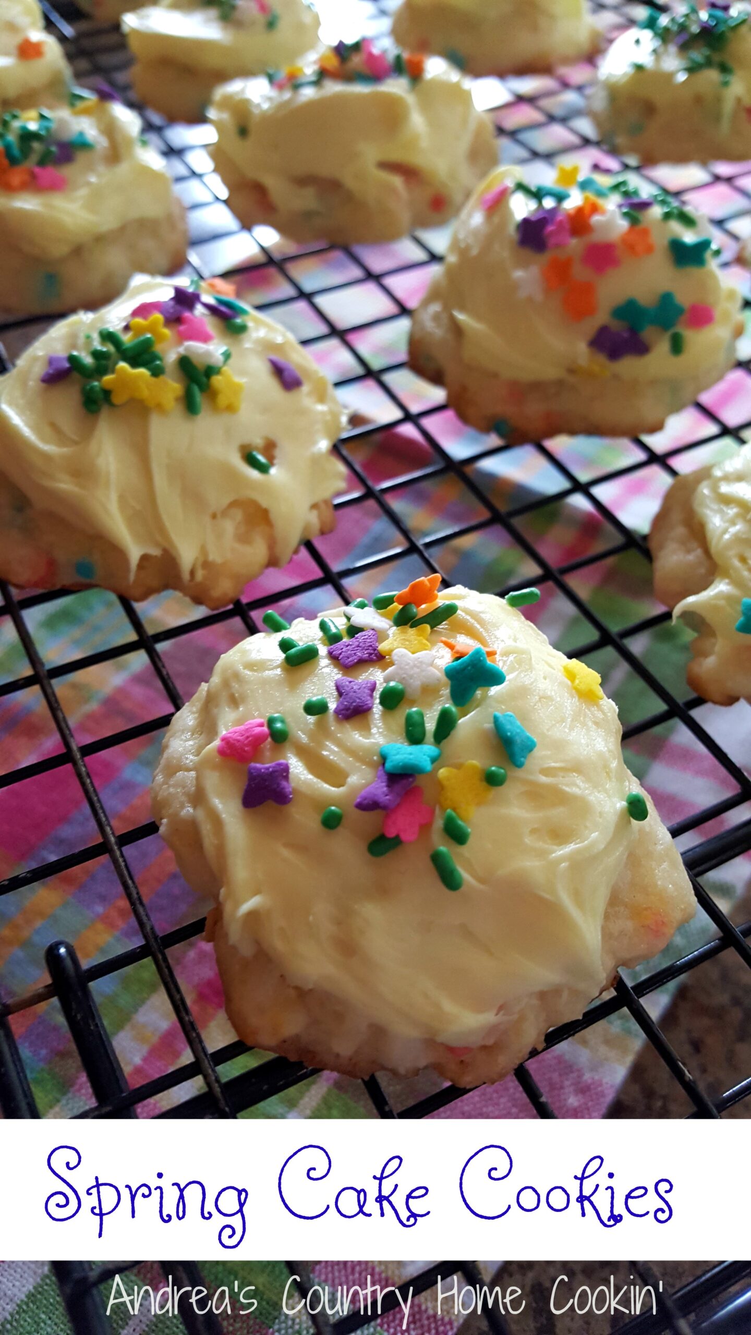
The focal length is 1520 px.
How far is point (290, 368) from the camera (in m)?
0.215
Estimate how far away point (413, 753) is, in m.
0.158
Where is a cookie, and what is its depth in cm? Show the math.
Position in the image: (413, 836)
Edge pixels: (196, 696), (633, 964)
Size in the image = √((633 − 196)² + (964 − 696)²) = 513 px
True size ≈ 5.4 cm
Depth = focal length × true size / size in the image = 1520 × 5.4 / 513 = 16.0 cm
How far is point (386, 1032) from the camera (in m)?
0.159
